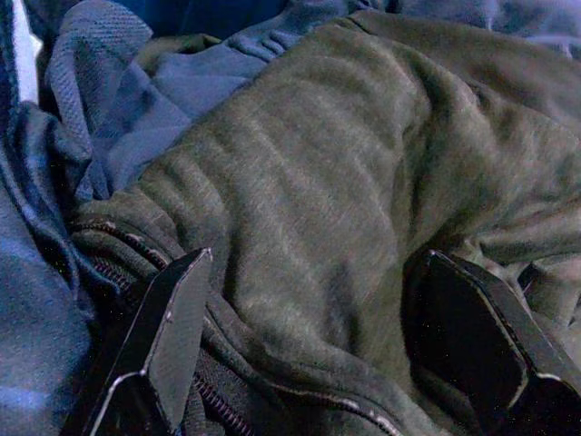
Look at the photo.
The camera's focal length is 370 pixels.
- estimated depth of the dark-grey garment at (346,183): 15.0 cm
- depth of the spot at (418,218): 16.5 cm
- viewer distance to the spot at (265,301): 12.2 cm
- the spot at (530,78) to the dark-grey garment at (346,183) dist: 13.0 cm
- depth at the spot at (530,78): 19.7 cm
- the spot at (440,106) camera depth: 17.8 cm
